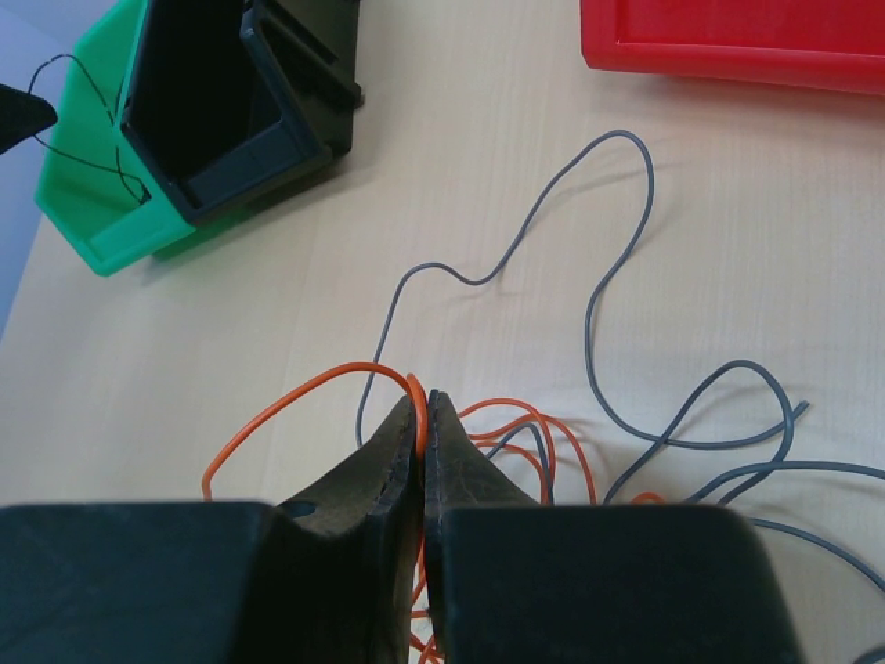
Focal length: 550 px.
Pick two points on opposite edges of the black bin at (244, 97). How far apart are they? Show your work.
Real size ≈ 13.9 cm
Edge pixels: (125, 112), (353, 112)
Apparent size = 353 - 125 = 228 px
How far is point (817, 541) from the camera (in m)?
0.144
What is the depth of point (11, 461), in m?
0.482
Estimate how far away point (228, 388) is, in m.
0.317
